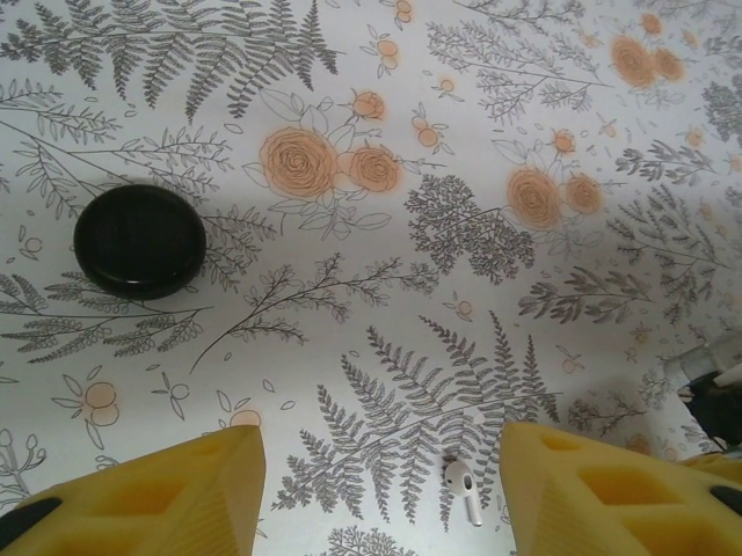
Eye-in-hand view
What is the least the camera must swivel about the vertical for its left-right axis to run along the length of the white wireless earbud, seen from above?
Approx. 55°.

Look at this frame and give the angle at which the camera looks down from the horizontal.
Approx. 66°.

